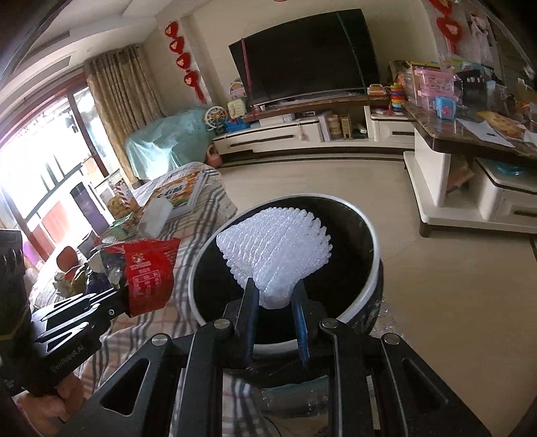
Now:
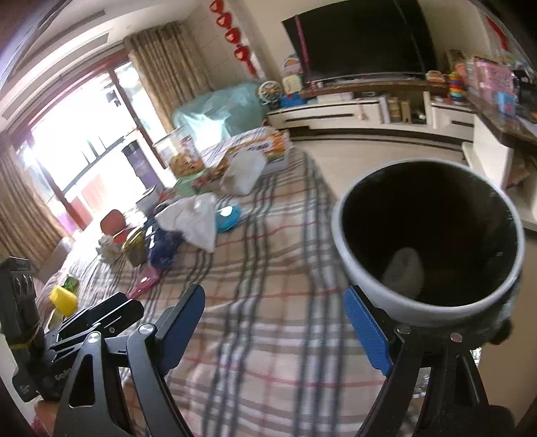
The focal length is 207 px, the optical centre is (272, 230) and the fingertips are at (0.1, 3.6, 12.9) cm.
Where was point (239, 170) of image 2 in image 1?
[150, 216]
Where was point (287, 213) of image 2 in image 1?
[174, 256]
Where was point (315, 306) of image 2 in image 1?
[176, 330]
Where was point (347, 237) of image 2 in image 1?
[195, 284]
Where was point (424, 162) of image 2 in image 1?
[304, 197]
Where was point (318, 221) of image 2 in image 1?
[190, 264]
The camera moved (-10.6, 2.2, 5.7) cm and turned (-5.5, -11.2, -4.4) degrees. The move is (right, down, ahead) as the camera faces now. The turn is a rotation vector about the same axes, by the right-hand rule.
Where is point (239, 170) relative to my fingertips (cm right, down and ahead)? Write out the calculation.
In image 1: (150, 216)
Lens distortion: too large to triangulate
Depth ≈ 31.9 cm
Right of the camera ≈ -5.3 cm
Down from the camera ≈ -9.6 cm
From the fingertips = (right, down, depth) − fingertips = (-5.3, -9.6, 31.9) − (0.1, 3.6, 12.9) = (-5.4, -13.2, 19.0) cm
Would the fingertips close on that exact spot? no
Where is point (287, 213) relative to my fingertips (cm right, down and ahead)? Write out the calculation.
In image 1: (174, 256)
Lens distortion: too large to triangulate
Depth ≈ 24.4 cm
Right of the camera = (x − centre x) × depth ÷ focal length = (287 − 272) × 24.4 ÷ 207 = 1.8 cm
Down from the camera = (y − centre y) × depth ÷ focal length = (213 − 230) × 24.4 ÷ 207 = -2.0 cm
From the fingertips = (right, down, depth) − fingertips = (1.8, -2.0, 24.4) − (0.1, 3.6, 12.9) = (1.7, -5.6, 11.5) cm
Would the fingertips close on that exact spot? no
